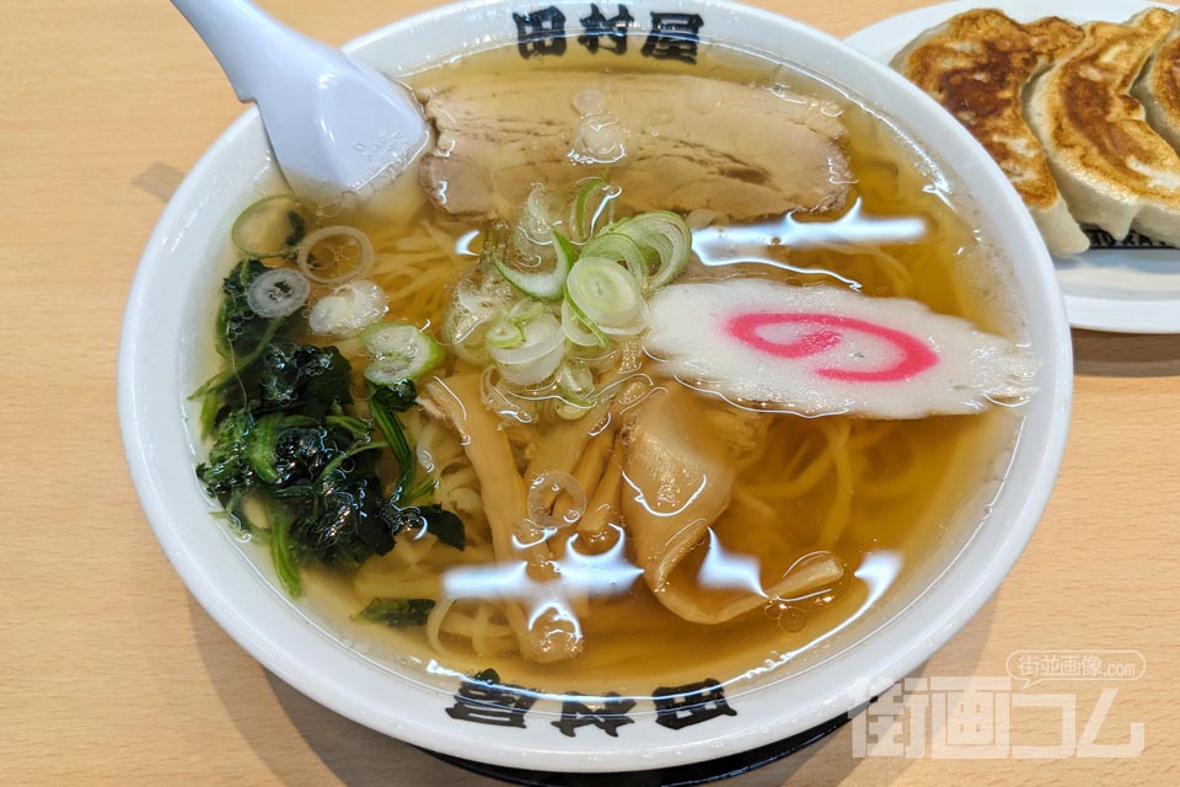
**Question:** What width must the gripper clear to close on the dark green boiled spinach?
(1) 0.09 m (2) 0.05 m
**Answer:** (2)

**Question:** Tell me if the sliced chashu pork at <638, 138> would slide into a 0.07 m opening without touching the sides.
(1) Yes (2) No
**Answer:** (1)

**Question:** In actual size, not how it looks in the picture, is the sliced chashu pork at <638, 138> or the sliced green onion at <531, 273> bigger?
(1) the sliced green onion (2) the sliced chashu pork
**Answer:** (2)

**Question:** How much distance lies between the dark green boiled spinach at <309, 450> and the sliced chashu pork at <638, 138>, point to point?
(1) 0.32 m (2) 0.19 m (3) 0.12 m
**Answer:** (3)

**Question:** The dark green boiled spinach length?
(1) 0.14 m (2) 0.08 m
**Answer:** (2)

